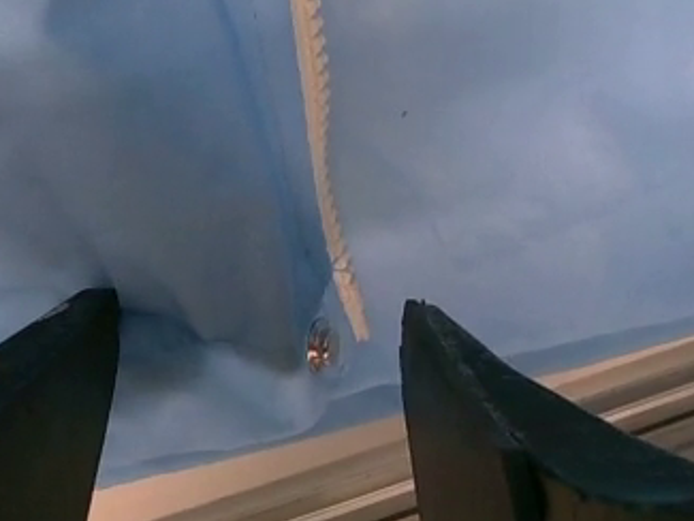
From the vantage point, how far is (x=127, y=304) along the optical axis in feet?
0.52

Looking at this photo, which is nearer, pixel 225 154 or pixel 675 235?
pixel 225 154

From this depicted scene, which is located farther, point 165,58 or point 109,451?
point 109,451

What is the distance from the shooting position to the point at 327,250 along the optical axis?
16.4 centimetres

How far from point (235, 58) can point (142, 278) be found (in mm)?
45

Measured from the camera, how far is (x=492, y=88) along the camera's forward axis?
16.3 cm

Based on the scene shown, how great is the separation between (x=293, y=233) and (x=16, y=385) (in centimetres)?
7.1

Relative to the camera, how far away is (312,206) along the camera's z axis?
15.8 centimetres

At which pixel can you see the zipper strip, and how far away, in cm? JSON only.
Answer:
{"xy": [302, 1], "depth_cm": 13.6}

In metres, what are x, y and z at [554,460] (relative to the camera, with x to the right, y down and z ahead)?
(0.018, 0.018, 0.077)

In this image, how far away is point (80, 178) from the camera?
0.457ft

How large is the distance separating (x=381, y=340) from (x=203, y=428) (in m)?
0.04

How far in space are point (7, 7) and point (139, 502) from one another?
0.380ft

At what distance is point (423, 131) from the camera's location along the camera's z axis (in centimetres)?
16.1

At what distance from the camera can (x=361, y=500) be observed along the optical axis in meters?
0.21

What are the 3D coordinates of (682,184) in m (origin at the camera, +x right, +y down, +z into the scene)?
(0.072, -0.017, 0.186)

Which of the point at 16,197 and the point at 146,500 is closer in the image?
the point at 16,197

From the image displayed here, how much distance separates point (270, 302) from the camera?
165 mm
